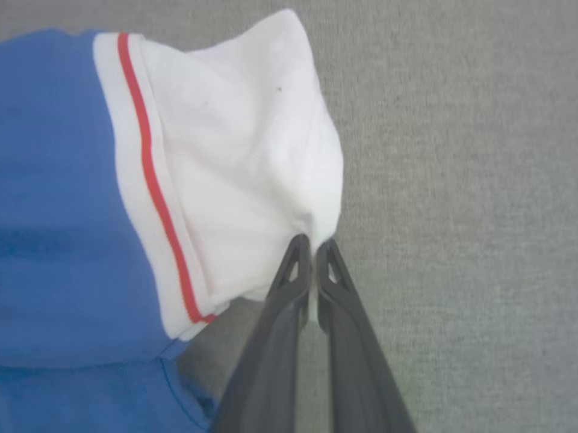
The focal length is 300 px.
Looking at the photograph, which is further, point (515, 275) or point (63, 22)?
point (63, 22)

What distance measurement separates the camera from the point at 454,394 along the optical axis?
121 millimetres

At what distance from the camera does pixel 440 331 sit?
12.6 cm

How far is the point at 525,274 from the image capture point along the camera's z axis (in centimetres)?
12.9

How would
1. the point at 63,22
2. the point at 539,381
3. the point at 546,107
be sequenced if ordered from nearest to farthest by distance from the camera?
the point at 539,381 → the point at 546,107 → the point at 63,22

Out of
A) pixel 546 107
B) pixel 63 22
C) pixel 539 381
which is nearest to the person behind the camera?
pixel 539 381

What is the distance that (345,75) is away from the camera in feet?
0.507

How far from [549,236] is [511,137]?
0.169 feet

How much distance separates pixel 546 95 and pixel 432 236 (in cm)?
10.3

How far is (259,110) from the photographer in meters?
0.136

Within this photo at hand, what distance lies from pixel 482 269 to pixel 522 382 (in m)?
0.051

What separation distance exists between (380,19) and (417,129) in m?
0.072

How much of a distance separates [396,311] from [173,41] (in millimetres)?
185

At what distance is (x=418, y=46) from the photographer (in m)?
0.157

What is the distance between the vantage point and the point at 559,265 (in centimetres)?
12.9

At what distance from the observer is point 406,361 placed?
12.4 cm

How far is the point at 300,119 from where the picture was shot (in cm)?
12.2

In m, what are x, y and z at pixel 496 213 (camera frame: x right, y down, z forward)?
(0.098, -0.001, 0.135)

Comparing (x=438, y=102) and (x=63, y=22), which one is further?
(x=63, y=22)

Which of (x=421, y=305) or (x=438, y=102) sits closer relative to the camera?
(x=421, y=305)

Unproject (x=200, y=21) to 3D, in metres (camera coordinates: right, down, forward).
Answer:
(-0.051, -0.113, 0.171)

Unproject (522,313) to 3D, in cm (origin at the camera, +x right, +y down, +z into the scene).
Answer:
(10.4, 4.3, 12.6)

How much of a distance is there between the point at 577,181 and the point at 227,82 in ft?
0.589
